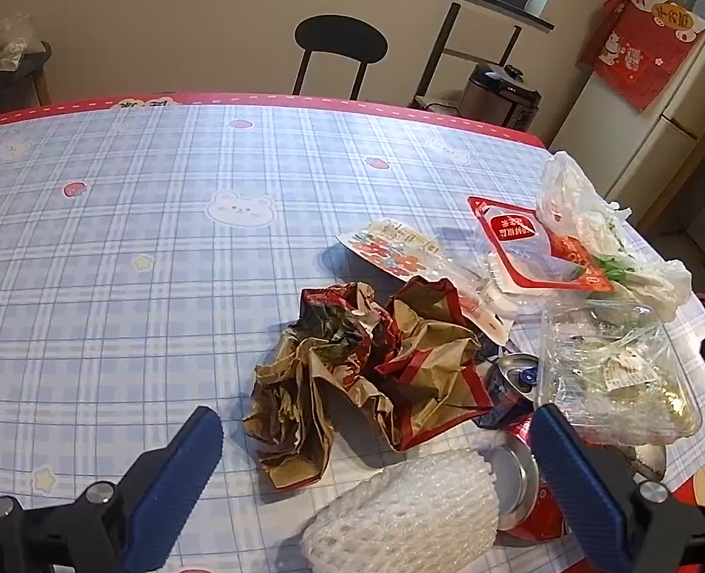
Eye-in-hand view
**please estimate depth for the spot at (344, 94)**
1404 mm.

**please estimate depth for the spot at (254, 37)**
1078 mm.

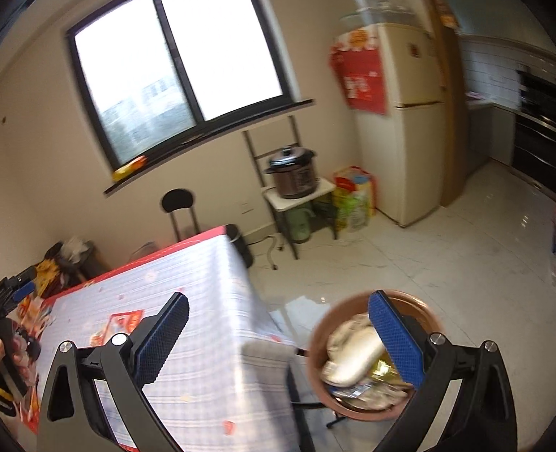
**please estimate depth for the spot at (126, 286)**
605 mm.

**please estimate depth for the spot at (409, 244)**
1323 mm.

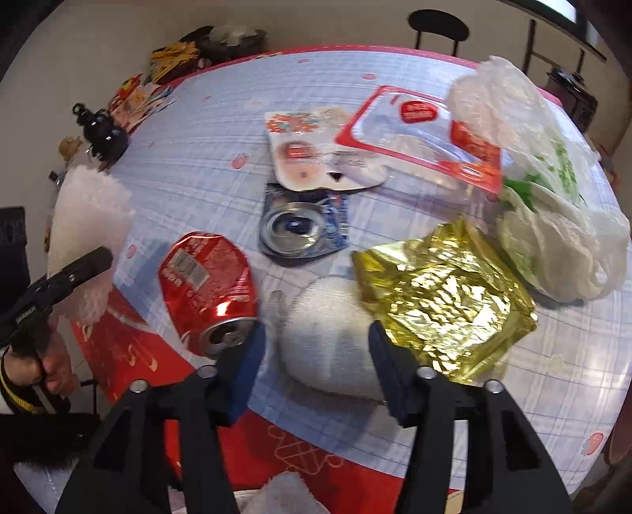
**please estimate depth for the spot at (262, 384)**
177 mm.

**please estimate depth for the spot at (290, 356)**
164 mm.

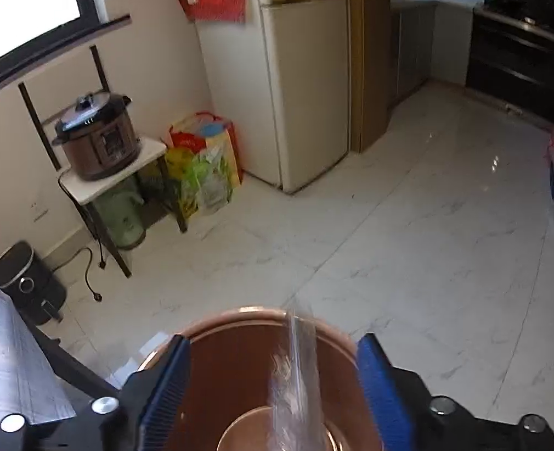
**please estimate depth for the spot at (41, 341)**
560 mm.

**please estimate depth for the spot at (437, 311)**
1063 mm.

